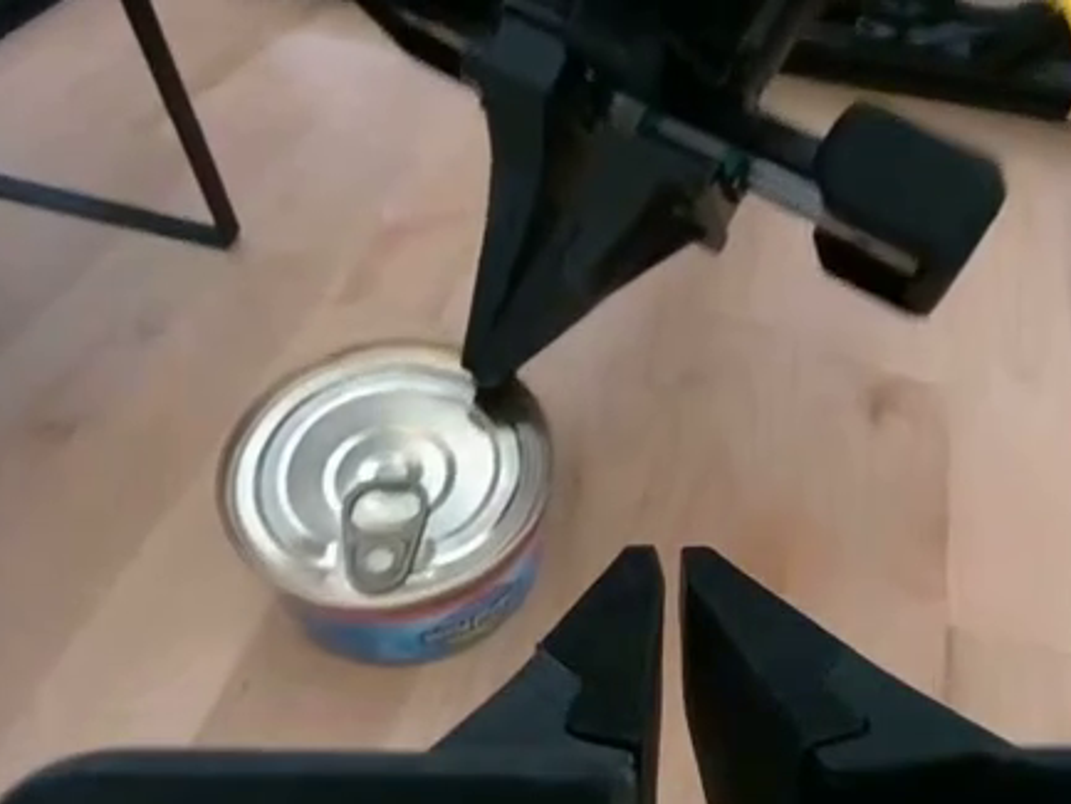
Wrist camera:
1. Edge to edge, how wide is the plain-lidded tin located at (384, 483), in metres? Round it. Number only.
0.08
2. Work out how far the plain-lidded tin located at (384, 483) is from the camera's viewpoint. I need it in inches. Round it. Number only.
8
